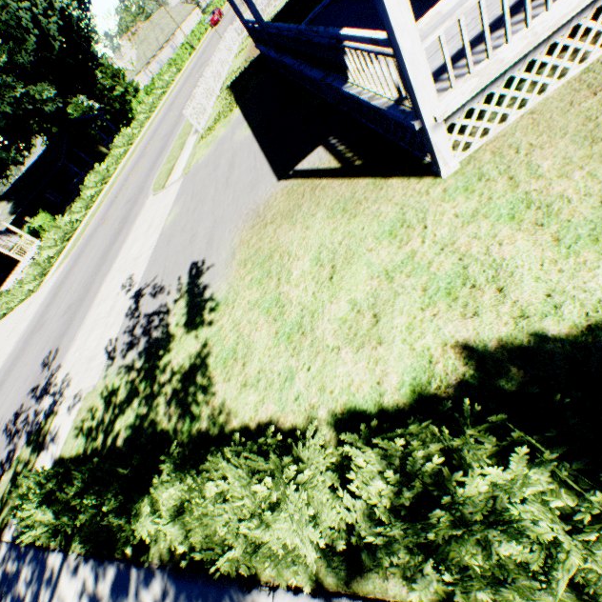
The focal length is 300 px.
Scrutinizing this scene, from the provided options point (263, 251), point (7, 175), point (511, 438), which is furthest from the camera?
point (7, 175)

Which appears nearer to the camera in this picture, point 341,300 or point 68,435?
point 341,300

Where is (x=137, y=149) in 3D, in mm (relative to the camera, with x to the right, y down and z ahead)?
(-15428, -14326, 28814)

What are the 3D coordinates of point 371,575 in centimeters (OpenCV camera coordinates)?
(64, 253, 280)

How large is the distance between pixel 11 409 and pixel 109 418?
26.6ft

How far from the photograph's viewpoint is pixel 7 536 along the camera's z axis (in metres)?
6.96

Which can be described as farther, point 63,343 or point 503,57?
point 63,343

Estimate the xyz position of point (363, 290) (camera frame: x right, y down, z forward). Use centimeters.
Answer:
(95, -15, 467)

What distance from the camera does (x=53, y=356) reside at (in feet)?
39.1

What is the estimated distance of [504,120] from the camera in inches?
186

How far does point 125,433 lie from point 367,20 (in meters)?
11.4

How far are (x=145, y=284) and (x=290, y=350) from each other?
7.39 meters

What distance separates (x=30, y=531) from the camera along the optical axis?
18.0 feet

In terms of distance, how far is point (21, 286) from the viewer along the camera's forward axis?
21.6m

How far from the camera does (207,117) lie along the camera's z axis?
17.4 meters

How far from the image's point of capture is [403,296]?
165 inches

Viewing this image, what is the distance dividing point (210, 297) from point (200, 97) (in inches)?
614

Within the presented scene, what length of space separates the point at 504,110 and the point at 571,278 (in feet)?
9.62

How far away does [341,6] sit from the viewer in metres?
9.80

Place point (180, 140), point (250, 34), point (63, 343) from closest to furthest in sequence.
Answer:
1. point (63, 343)
2. point (250, 34)
3. point (180, 140)

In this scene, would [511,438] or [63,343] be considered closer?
[511,438]

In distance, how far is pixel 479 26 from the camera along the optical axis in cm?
473

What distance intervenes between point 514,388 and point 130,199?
2178 centimetres
